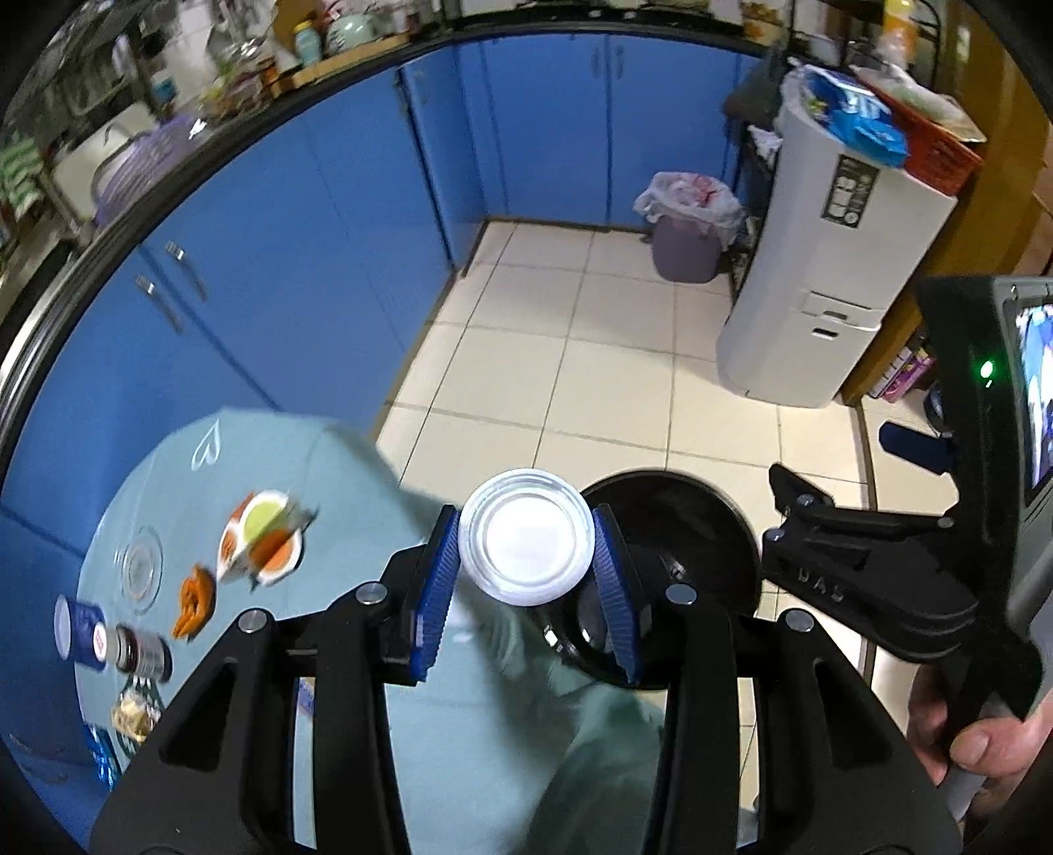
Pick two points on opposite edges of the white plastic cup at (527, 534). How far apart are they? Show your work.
Physical size ≈ 4.3 cm
Edge pixels: (527, 468), (527, 606)
Apparent size = 606 − 468 = 138 px
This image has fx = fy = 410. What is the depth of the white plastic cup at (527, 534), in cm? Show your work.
Distance from the camera = focal length × physical size / apparent size = 410 × 4.3 / 138 = 12.8 cm
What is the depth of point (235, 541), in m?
0.207
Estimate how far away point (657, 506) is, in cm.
44.9
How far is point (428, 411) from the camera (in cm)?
101.3
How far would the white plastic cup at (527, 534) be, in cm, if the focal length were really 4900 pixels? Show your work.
Distance from the camera = focal length × physical size / apparent size = 4900 × 4.3 / 138 = 152.7 cm
